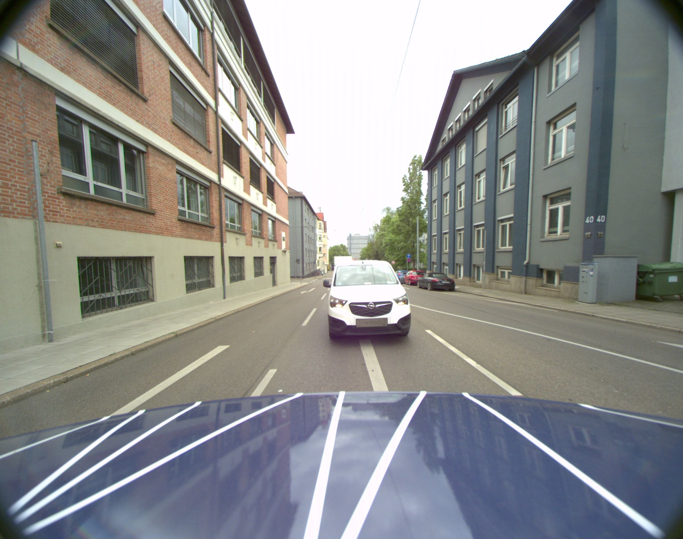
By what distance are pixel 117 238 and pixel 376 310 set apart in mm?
7668

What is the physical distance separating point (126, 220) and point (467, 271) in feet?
69.7

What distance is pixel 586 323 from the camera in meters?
7.44

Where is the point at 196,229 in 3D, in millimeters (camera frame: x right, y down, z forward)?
(-6496, -1894, 10635)

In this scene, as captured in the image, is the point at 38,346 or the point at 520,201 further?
the point at 520,201

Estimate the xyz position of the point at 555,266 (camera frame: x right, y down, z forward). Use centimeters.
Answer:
(1053, -30, 1185)

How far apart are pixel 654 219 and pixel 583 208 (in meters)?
2.49

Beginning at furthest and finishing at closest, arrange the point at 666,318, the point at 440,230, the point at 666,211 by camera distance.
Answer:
1. the point at 440,230
2. the point at 666,211
3. the point at 666,318

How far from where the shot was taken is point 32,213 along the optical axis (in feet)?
16.3

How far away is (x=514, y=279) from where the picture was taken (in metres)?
14.5

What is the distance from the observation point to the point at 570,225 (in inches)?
430

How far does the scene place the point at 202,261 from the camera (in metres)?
11.4

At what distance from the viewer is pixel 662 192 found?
383 inches

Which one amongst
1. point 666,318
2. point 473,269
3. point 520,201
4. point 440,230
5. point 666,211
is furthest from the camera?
point 440,230

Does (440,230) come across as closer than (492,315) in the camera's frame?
No

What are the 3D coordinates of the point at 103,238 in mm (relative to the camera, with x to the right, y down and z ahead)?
(-6463, -921, 6486)

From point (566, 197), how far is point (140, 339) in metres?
19.7

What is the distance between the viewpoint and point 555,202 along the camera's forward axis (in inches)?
524

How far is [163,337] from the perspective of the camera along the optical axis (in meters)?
6.25

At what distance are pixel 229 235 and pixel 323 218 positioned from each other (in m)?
64.3

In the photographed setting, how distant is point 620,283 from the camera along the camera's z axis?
9351 millimetres

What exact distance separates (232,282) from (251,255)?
3.18m

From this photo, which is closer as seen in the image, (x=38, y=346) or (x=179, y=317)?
(x=38, y=346)
